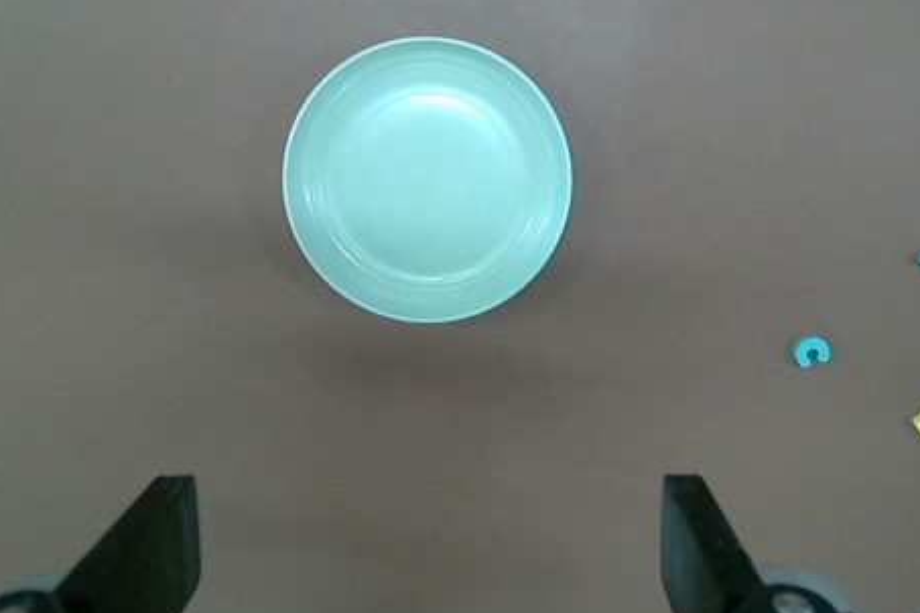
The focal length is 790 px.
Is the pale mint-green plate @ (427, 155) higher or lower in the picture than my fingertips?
higher

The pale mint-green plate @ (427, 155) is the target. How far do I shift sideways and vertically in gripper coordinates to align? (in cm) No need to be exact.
left 3 cm, up 5 cm

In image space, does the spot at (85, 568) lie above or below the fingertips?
below

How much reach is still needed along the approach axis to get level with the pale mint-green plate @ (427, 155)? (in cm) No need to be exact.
about 40 cm

